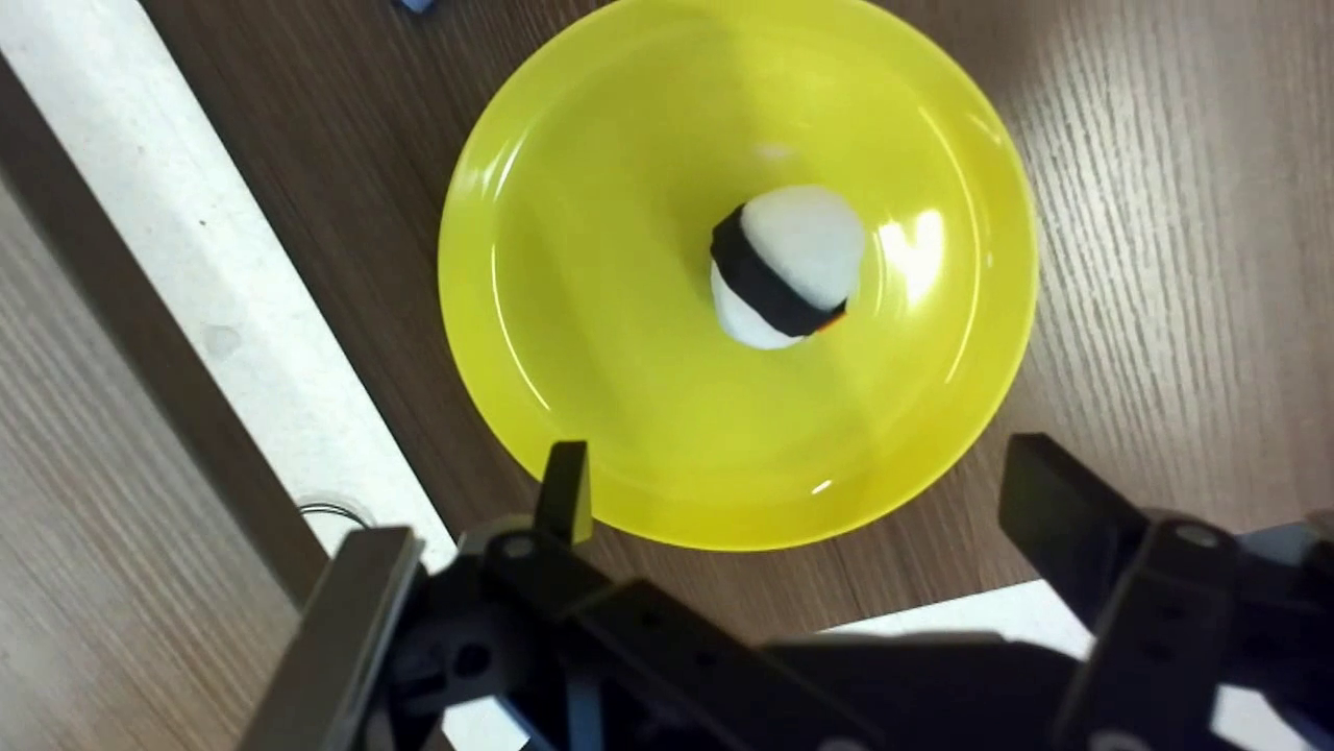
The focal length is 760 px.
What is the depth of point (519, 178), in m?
0.252
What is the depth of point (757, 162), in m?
0.242
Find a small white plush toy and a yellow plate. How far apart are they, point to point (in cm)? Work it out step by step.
Small white plush toy: at (789, 241), depth ≈ 23.3 cm
Yellow plate: at (696, 102), depth ≈ 23.8 cm
Gap across the image ≈ 5.2 cm
Depth gap = 23.8 - 23.3 = 0.5 cm
Distance = √(gap across the image² + depth gap²) = √(5.2² + 0.5²) = 5.2 cm
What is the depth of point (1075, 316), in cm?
24.9
